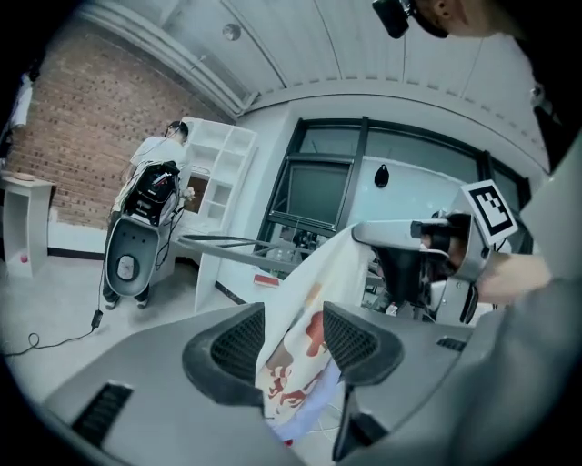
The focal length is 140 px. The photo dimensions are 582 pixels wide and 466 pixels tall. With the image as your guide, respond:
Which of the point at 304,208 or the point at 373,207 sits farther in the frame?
the point at 304,208

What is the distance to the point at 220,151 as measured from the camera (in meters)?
1.25

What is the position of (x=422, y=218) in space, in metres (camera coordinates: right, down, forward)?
(1.257, -0.146, 1.060)

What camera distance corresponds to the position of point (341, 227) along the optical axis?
130.1 cm

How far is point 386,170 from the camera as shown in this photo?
1.23m

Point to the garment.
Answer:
(305,327)

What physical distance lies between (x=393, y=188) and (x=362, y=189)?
0.33m

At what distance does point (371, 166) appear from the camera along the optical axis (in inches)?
52.23

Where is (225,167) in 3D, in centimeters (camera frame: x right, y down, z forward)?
(-76.4, -73.2, 135.6)

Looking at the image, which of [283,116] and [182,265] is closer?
[283,116]

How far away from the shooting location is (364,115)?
1.29 meters

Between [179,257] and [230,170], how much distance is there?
1529 millimetres

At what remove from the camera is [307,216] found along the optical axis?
1716mm

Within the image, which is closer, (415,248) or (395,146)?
(415,248)

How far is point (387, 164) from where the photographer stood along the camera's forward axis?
1251mm

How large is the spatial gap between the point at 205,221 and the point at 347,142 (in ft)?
6.65

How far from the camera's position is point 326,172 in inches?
62.39

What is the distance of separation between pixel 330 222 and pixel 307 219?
288 mm
